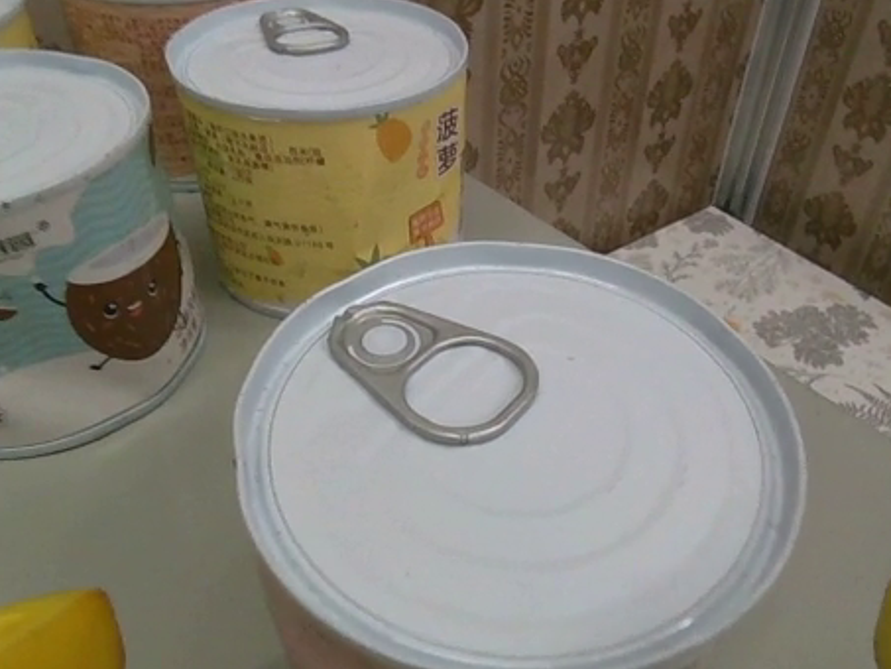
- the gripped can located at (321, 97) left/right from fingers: Left by 4 centimetres.
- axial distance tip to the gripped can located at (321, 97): 11 centimetres.
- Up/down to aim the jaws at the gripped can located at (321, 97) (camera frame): Up.
